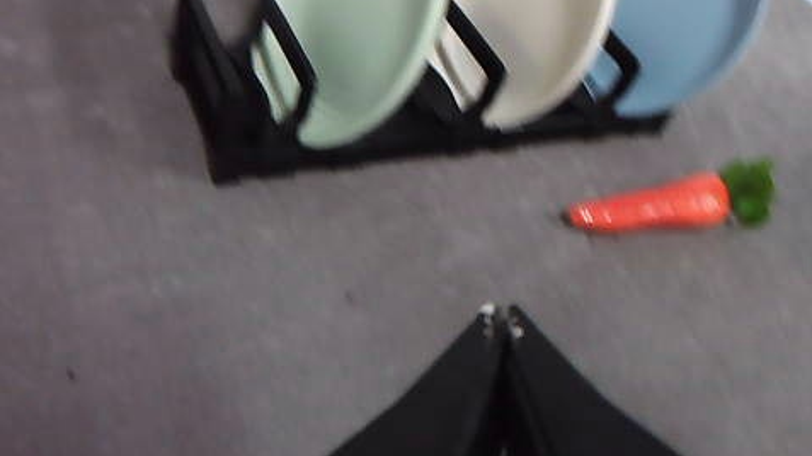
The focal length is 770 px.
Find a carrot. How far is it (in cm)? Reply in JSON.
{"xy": [705, 199], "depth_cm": 60.0}
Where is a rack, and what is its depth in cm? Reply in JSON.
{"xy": [247, 142], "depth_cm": 49.7}
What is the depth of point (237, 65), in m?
0.534
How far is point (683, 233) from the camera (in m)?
0.613
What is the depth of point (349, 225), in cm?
50.5
